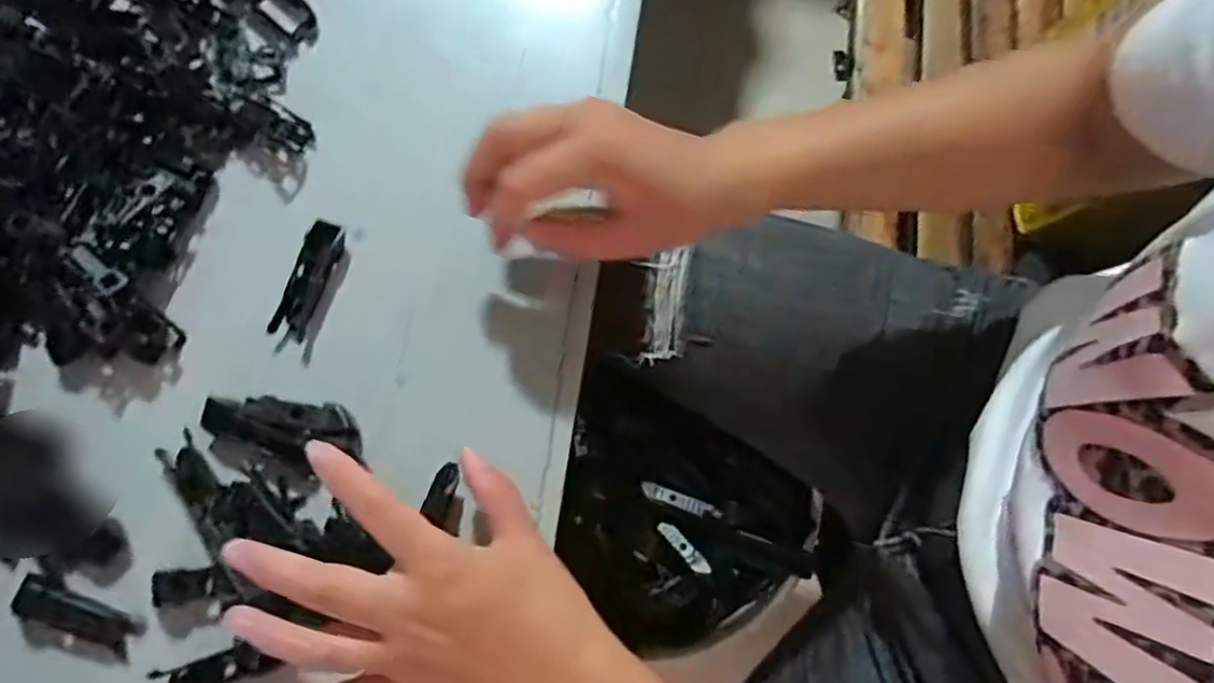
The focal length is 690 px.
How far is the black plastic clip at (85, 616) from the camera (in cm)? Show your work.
Edge pixels: (16, 590), (128, 647)
Physical size ≈ 6.2 cm
Size in pixels = √((128 − 16)² + (647 − 590)²) = 126 px
Distance from the camera = focal length × physical size ÷ size in pixels = 690 × 6.2 ÷ 126 = 34.0 cm
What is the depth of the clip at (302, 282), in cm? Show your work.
Edge pixels: (333, 222), (282, 345)
Physical size ≈ 7.3 cm
Size in pixels = √((333 − 282)² + (345 − 222)²) = 133 px
Distance from the camera = focal length × physical size ÷ size in pixels = 690 × 7.3 ÷ 133 = 37.9 cm
